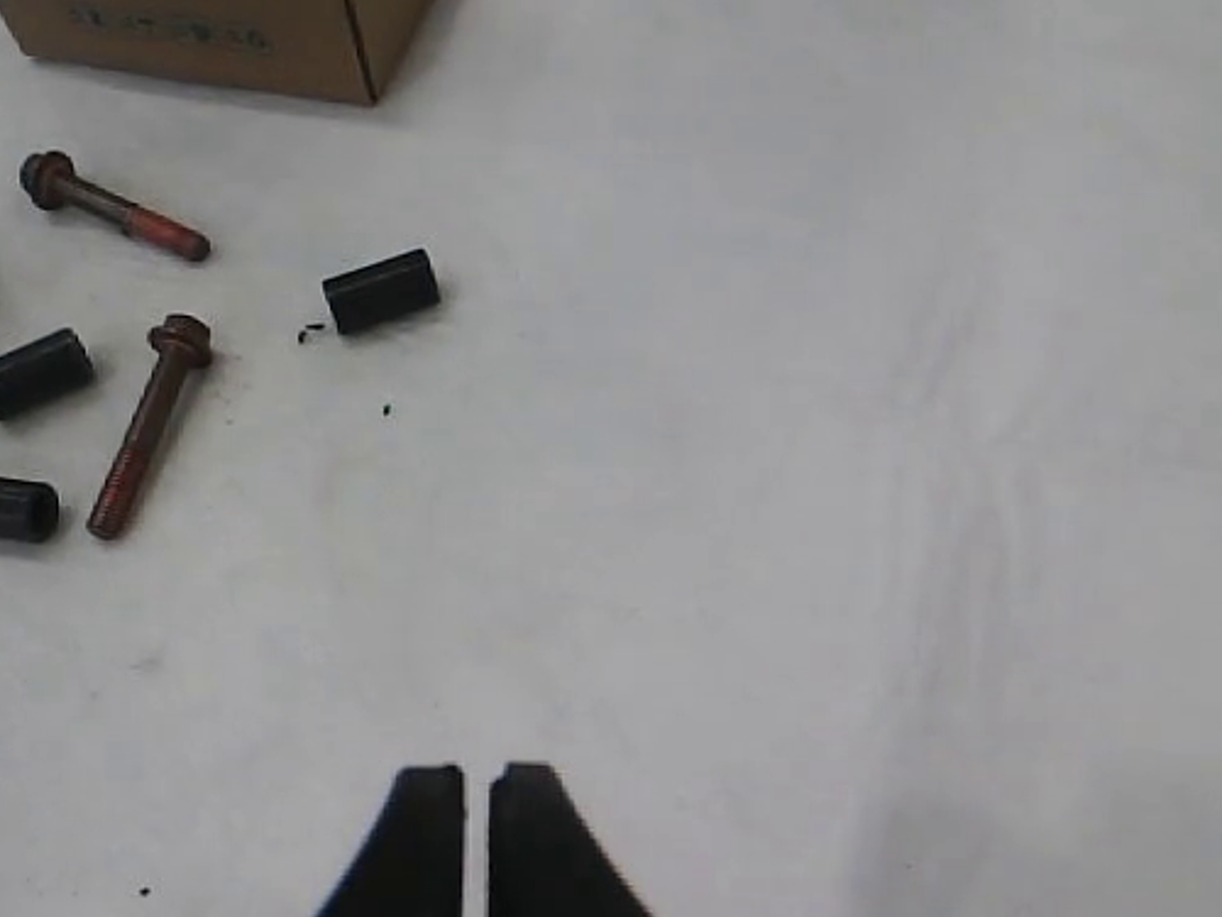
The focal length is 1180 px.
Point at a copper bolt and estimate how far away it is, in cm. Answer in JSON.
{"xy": [52, 182], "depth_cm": 41.6}
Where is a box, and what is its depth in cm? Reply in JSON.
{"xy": [328, 47], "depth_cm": 41.3}
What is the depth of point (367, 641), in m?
0.325
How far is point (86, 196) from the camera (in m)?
0.414
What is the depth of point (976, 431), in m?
0.333
